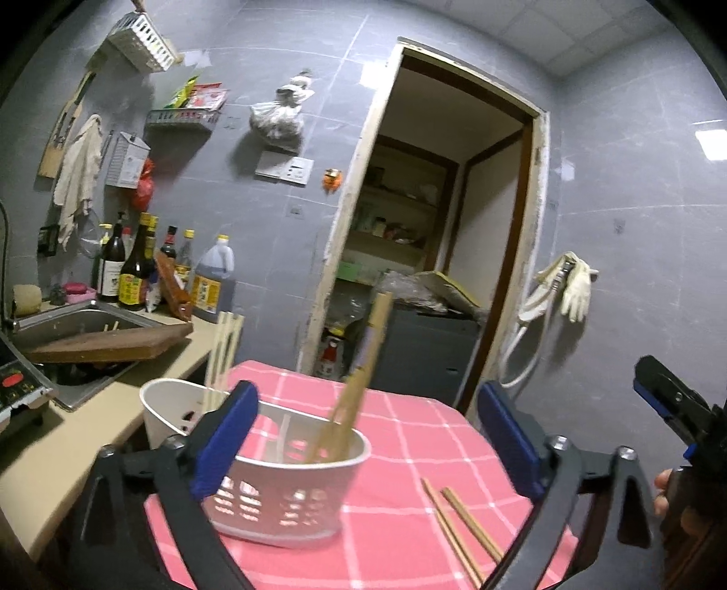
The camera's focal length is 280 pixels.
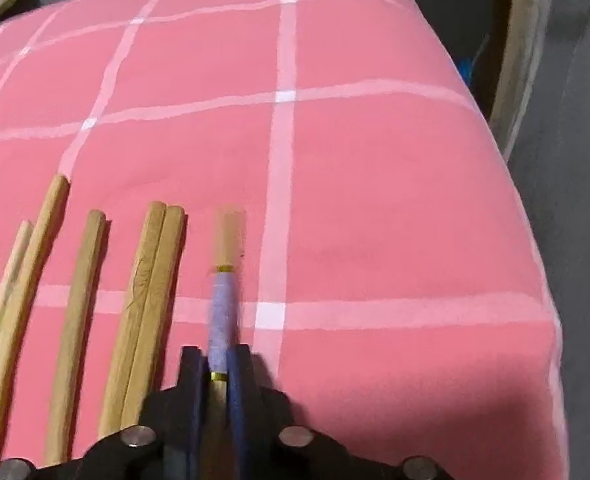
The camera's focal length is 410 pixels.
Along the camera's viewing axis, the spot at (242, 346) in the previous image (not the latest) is 85.1 centimetres out.
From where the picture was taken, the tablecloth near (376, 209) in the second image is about 14.9 centimetres away.
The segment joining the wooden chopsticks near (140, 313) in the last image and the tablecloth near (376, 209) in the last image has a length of 9.3 centimetres.
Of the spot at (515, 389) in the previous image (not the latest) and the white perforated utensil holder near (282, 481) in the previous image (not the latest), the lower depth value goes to the white perforated utensil holder near (282, 481) in the previous image (not the latest).
